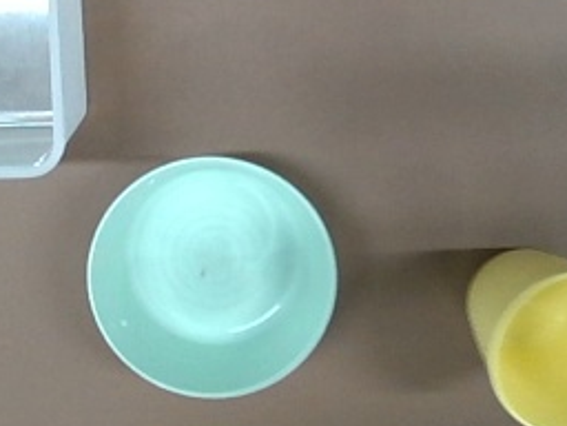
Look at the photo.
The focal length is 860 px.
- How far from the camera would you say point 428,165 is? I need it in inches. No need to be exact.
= 18
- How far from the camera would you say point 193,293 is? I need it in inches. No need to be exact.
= 18
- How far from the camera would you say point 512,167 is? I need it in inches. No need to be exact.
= 18
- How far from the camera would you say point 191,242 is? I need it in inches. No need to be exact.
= 18
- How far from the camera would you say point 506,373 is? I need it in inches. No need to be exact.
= 17
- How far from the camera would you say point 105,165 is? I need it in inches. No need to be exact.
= 18
